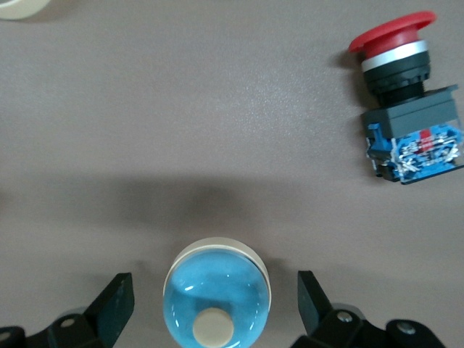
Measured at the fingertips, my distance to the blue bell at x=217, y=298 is 2.7 centimeters.
